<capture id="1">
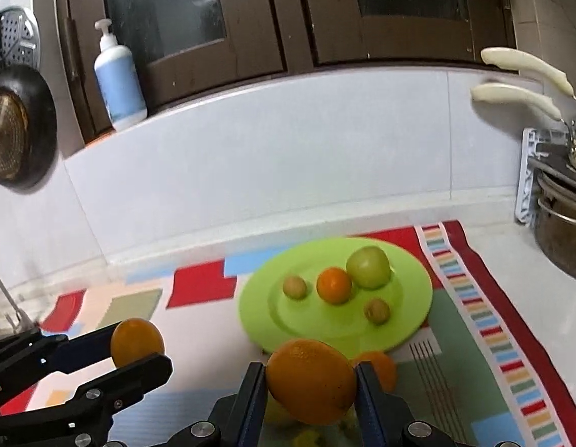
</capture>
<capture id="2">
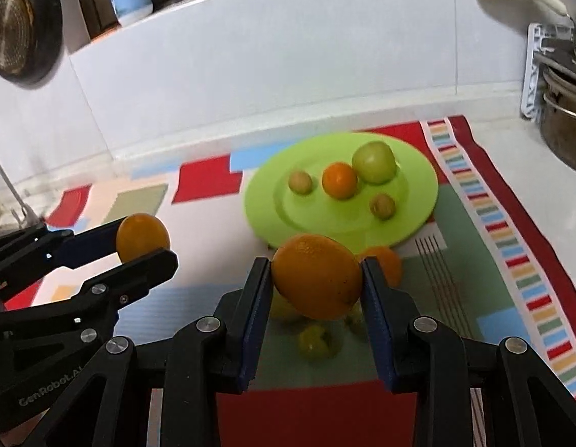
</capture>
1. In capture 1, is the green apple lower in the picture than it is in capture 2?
yes
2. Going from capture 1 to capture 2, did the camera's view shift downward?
yes
